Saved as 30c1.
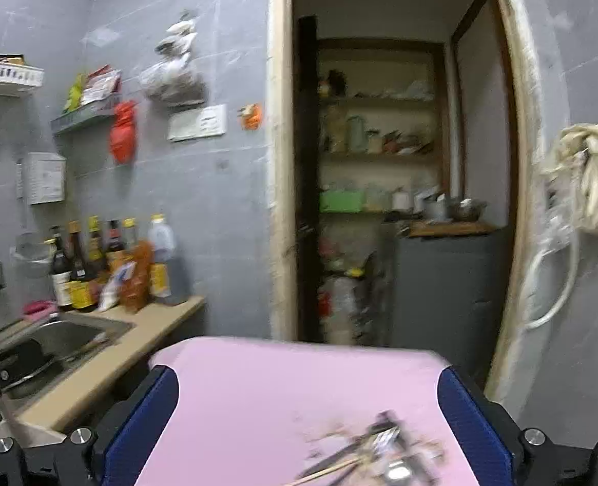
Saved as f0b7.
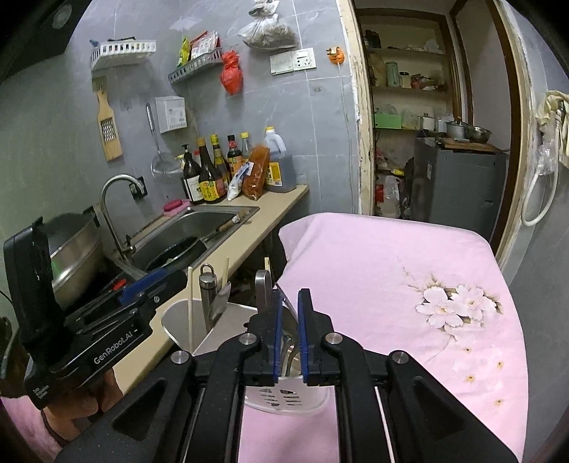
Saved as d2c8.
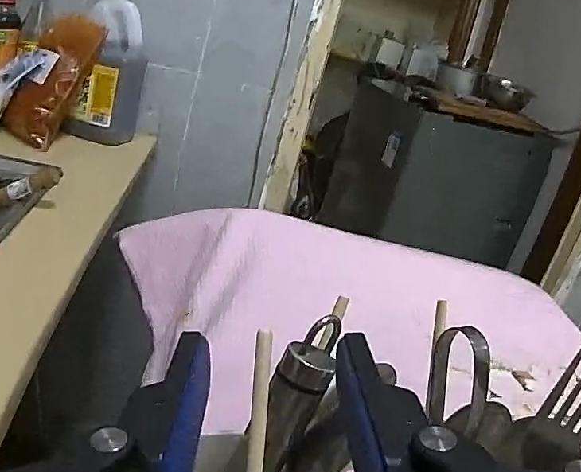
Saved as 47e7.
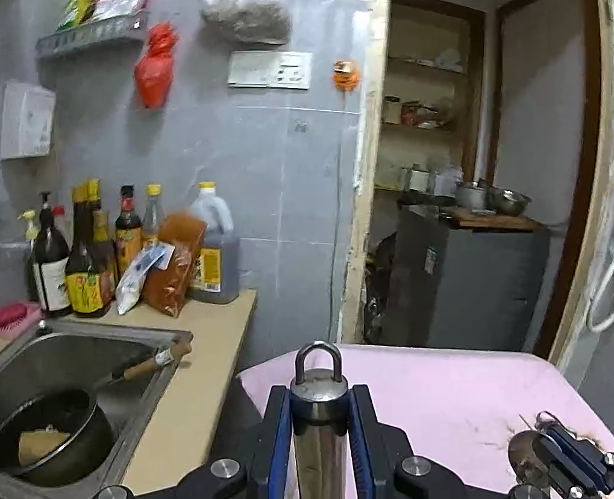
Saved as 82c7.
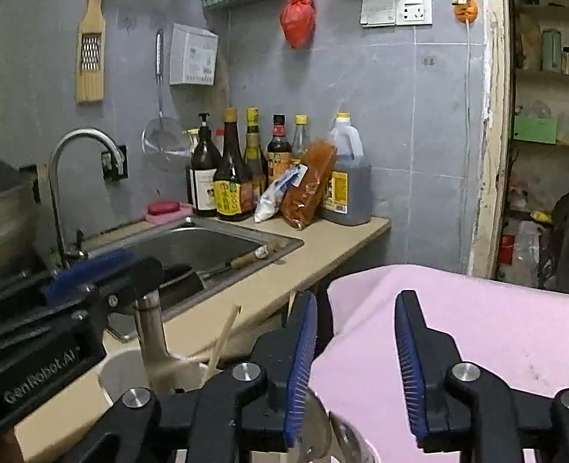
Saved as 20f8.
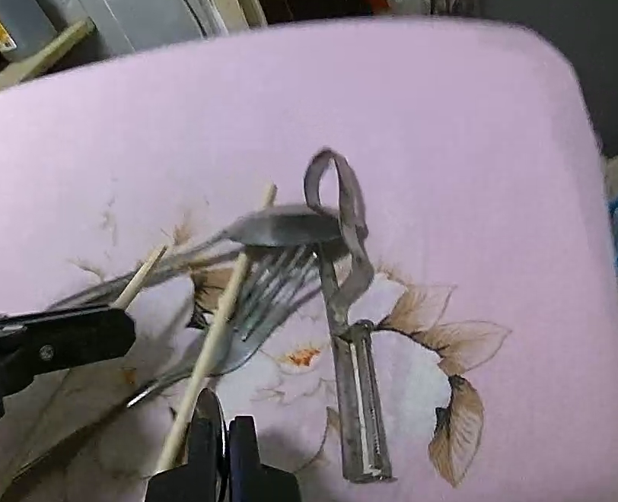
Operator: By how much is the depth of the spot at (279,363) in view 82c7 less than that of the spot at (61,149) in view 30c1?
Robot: 29.8 inches
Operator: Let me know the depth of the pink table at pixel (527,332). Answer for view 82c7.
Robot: Approx. 15.0 inches
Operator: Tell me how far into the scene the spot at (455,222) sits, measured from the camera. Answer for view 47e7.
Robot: Approx. 50.1 inches
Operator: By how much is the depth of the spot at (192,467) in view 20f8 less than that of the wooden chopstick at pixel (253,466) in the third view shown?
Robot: 1.7 inches
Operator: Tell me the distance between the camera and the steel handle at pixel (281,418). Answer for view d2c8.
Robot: Approx. 5.9 inches
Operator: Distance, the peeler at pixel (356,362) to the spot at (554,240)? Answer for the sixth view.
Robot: Approx. 3.6 inches
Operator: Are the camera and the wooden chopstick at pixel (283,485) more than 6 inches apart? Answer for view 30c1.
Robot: Yes
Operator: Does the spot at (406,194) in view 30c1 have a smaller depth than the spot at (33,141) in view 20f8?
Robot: No
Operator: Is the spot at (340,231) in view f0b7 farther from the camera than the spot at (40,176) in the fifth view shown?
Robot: No
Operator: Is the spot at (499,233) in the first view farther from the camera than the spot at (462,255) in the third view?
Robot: No
